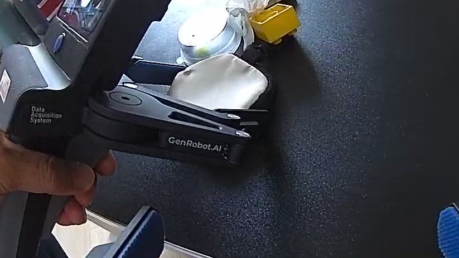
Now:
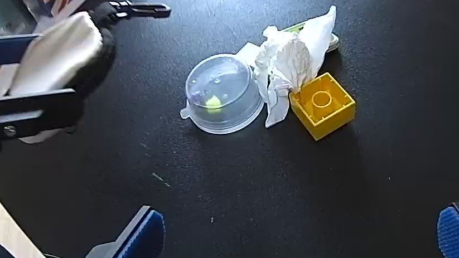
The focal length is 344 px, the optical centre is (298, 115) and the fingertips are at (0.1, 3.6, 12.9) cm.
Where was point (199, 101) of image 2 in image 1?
[190, 47]
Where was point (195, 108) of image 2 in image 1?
[187, 52]
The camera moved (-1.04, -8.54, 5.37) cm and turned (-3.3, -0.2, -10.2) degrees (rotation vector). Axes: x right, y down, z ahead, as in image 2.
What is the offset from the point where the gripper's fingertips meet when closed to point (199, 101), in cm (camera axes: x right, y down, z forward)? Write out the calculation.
Match in image 1: (190, 47)
Lens distortion: small
Corrected for the turn = (190, 47) rotated by (3.3, 0.2, 10.2) degrees = (205, 8)
Shift in y = 8 − 101 = -93 px
Pixels from centre = 8 − 115 = -107 px
Depth = (focal length × move down − pixels from centre × move ahead) ÷ shift = (344 × (-8.54) − (-107) × 5.37) ÷ (-93) = (-2937.76 − (-574.59)) ÷ (-93) = -2363.17 ÷ (-93) = 25.4 cm
Right of the camera ≈ -7.5 cm
Down from the camera ≈ -1.1 cm
From the fingertips = (right, down, depth) − fingertips = (-7.5, -1.1, 25.4) − (0.1, 3.6, 12.9) = (-7.6, -4.7, 12.5) cm
If I closed now, would that point be between the fingertips? no
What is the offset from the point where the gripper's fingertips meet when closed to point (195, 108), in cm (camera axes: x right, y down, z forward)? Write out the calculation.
Match in image 1: (187, 52)
Lens distortion: small
Corrected for the turn = (187, 52) rotated by (3.3, 0.2, 10.2) degrees = (202, 13)
Shift in y = 13 − 108 = -95 px
Pixels from centre = 13 − 115 = -102 px
Depth = (focal length × move down − pixels from centre × move ahead) ÷ shift = (344 × (-8.54) − (-102) × 5.37) ÷ (-95) = (-2937.76 − (-547.74)) ÷ (-95) = -2390.02 ÷ (-95) = 25.2 cm
Right of the camera ≈ -7.8 cm
Down from the camera ≈ -0.5 cm
From the fingertips = (right, down, depth) − fingertips = (-7.8, -0.5, 25.2) − (0.1, 3.6, 12.9) = (-7.9, -4.1, 12.3) cm
If I closed now, would that point be between the fingertips? no
